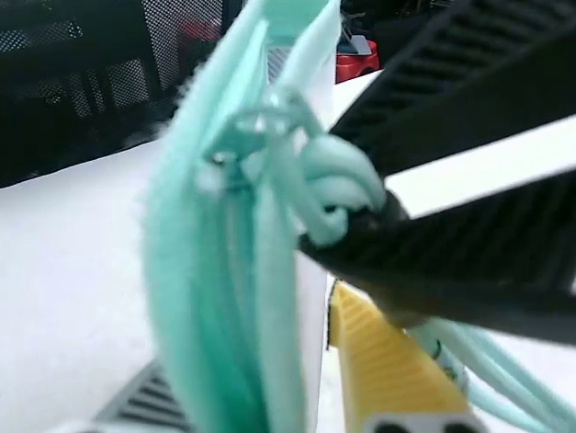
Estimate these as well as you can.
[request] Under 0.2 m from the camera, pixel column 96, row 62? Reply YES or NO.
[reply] NO.
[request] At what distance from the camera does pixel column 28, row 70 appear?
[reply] 0.491 m.
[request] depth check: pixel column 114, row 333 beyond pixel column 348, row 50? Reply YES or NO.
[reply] NO.
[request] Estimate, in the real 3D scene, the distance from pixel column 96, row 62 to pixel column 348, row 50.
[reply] 1.513 m.
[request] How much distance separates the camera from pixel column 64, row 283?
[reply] 0.323 m.
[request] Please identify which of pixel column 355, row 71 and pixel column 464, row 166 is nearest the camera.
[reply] Pixel column 464, row 166.
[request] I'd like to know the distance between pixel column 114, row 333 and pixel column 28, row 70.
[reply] 0.374 m.
